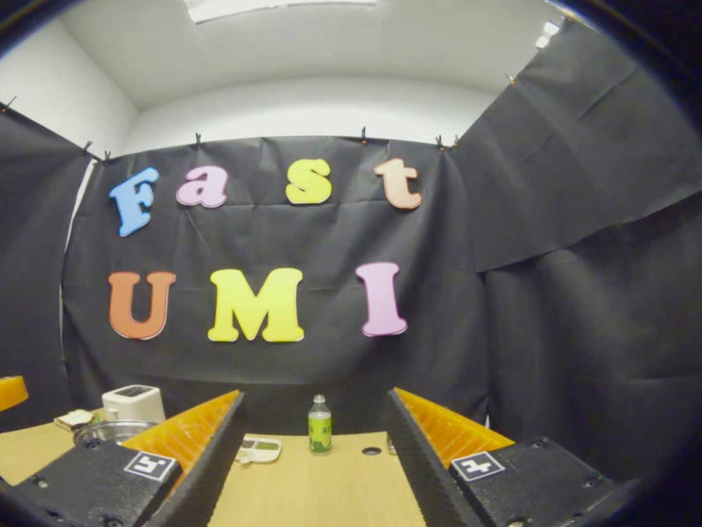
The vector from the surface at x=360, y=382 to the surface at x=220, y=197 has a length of 101.0 cm.
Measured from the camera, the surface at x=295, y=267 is 107.0 cm away.
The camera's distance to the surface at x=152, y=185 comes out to 103.5 cm.
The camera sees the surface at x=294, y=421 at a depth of 87.0 cm.
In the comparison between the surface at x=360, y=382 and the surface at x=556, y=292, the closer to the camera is the surface at x=556, y=292.
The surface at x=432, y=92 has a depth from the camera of 210.7 cm.
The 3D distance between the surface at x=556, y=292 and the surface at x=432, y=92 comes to 237.0 cm.
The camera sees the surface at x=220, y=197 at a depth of 108.5 cm.
